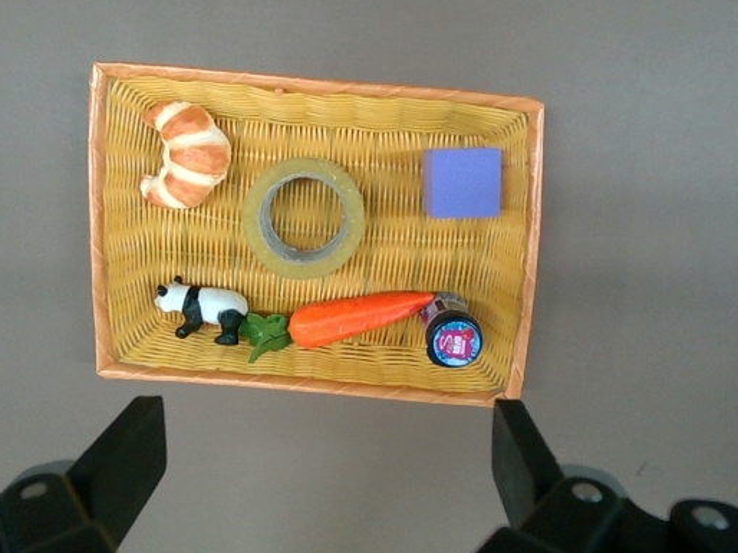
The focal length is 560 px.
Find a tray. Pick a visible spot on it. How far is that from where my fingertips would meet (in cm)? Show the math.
Where the fingertips would meet: pixel (328, 432), depth ≈ 16.4 cm
Tray: pixel (369, 128), depth ≈ 53.9 cm
Forward = object depth − fingertip depth = 53.9 − 16.4 = 37.5 cm
Right of the fingertips ≈ 1.6 cm
Down from the fingertips ≈ -15.2 cm
Straight-line distance = √(forward² + right² + down²) = √(37.5² + 1.6² + (-15.2)²) = 40.5 cm
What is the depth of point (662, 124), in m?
0.546
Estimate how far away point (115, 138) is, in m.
0.502
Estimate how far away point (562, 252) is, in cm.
56.2
